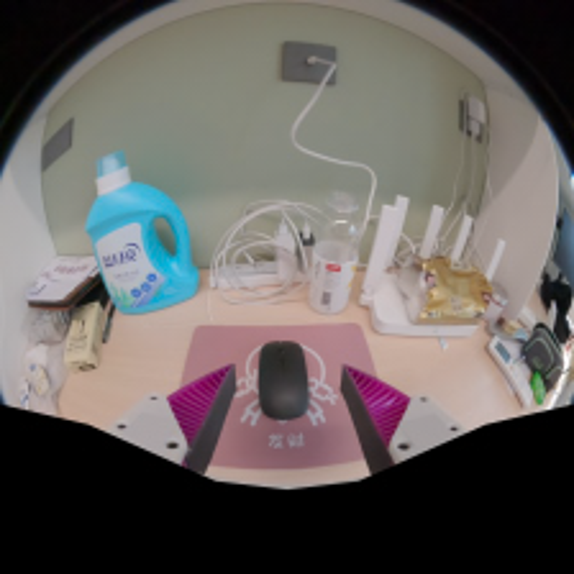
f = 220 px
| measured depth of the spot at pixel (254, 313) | 36 centimeters |
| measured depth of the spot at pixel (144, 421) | 7 centimeters |
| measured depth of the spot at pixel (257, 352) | 30 centimeters |
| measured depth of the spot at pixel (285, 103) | 26 centimeters |
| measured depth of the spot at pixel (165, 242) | 38 centimeters |
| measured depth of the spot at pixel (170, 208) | 29 centimeters |
